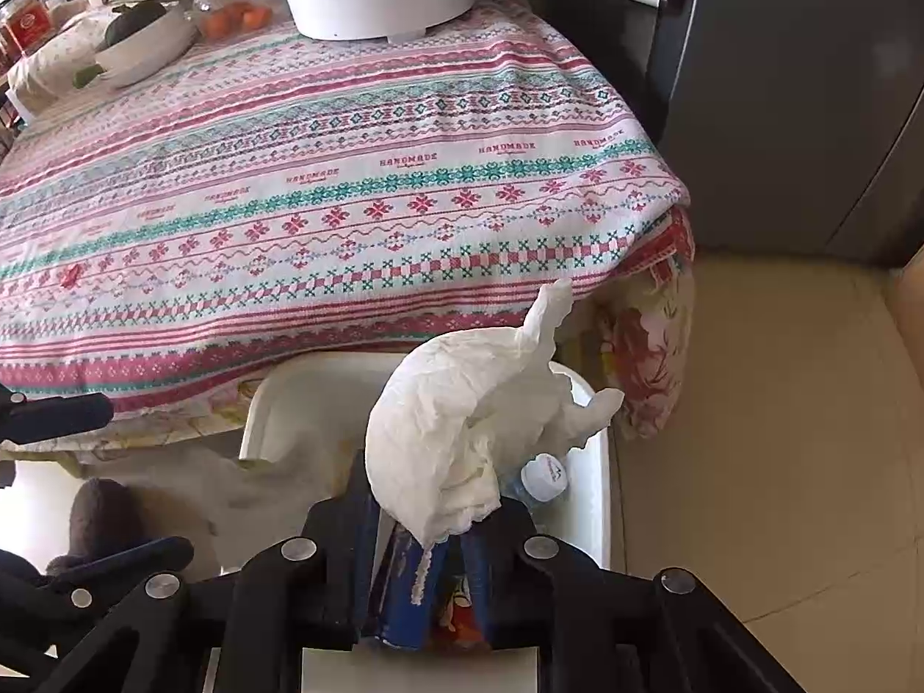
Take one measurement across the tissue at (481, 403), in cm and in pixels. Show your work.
Physical size ≈ 3.6 cm
Endpoints: (435, 338), (524, 463)
Size in the image = √((524 − 435)² + (463 − 338)²) = 153 px
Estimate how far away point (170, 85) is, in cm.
43.9
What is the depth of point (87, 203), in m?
0.344
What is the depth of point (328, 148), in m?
0.322
